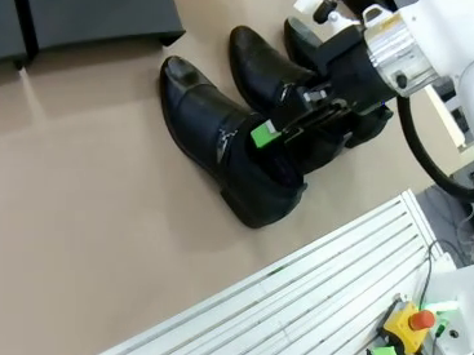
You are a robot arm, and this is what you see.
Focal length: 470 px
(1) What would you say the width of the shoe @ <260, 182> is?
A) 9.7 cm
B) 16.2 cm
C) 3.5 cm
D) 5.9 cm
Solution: A
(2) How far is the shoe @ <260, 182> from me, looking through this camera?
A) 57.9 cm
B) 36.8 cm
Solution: A
